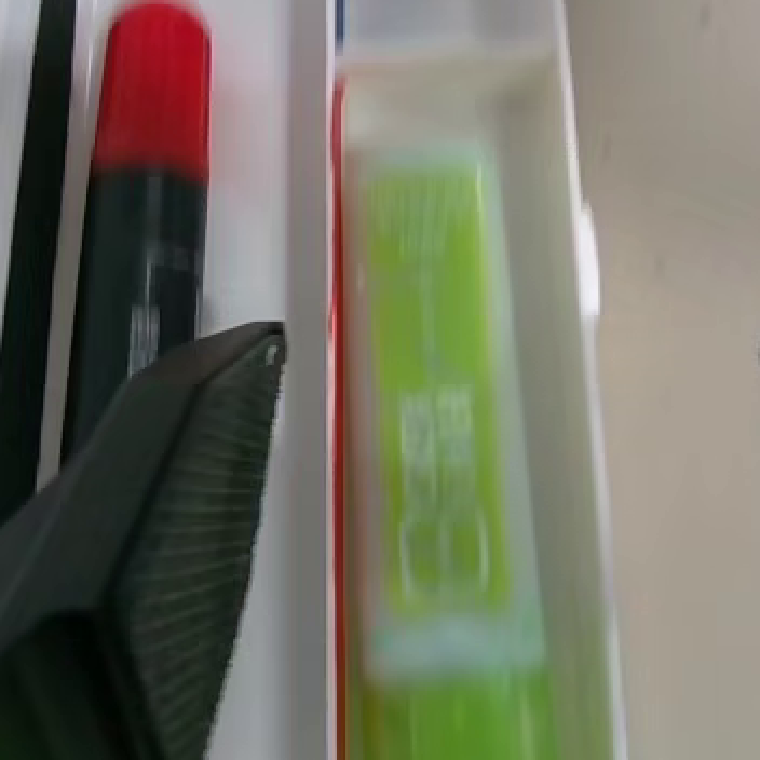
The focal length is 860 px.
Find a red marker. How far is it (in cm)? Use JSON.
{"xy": [145, 193], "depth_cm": 13.0}
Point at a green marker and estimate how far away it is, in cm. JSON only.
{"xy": [454, 642], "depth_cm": 11.8}
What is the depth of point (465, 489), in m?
0.122
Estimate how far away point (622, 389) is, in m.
0.140
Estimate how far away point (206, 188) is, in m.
0.139
